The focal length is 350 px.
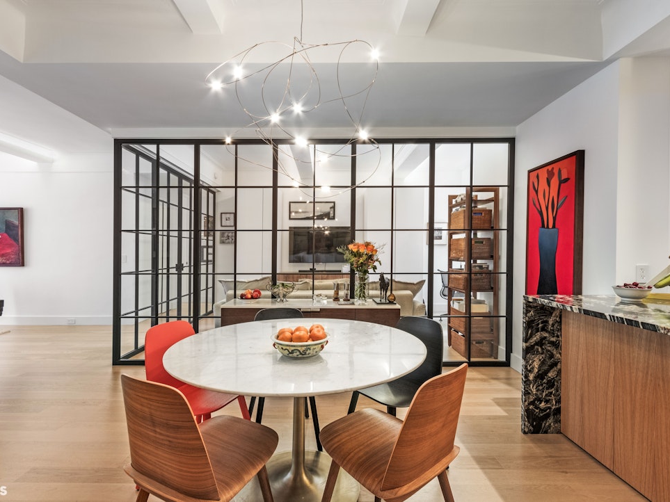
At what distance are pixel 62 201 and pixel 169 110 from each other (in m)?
3.59

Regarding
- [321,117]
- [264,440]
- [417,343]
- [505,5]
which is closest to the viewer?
[264,440]

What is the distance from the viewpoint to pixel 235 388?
122 centimetres

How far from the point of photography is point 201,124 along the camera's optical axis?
3.57m

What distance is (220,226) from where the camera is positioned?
3.83m

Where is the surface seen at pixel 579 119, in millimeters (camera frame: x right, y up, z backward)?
(1877, 1012, -2720)

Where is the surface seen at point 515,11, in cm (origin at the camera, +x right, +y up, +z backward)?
(121, 160, -236)

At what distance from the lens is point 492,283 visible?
3873mm

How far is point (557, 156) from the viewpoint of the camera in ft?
9.85

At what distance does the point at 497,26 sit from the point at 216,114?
2395 mm

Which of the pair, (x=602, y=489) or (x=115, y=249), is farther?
(x=115, y=249)

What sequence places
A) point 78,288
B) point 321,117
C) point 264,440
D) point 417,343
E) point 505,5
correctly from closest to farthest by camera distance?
point 264,440, point 417,343, point 505,5, point 321,117, point 78,288

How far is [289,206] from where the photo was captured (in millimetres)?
3867

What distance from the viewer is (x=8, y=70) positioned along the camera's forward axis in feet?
8.17

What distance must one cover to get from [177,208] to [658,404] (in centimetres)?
418

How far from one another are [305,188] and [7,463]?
308 centimetres

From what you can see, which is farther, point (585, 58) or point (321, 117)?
point (321, 117)

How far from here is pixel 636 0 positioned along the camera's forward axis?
6.93ft

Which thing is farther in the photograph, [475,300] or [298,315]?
[475,300]

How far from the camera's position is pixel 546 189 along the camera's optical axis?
3.10m

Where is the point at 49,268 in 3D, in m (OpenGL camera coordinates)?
(-4.50, -0.28, -5.47)

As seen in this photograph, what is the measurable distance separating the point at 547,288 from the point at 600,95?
1.54m

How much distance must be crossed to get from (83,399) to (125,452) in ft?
3.53
